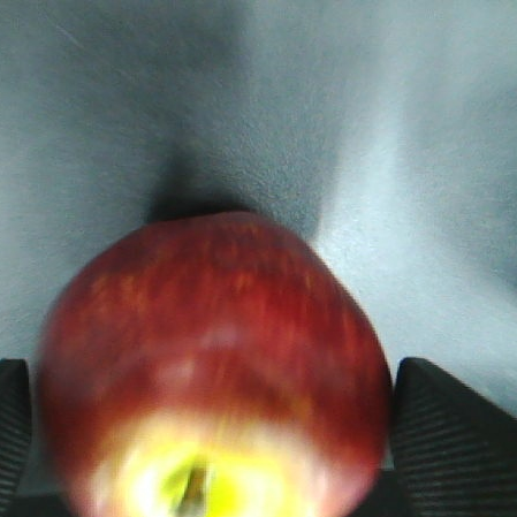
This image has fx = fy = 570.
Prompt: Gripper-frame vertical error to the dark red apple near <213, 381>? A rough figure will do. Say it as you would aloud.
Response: Two centimetres up

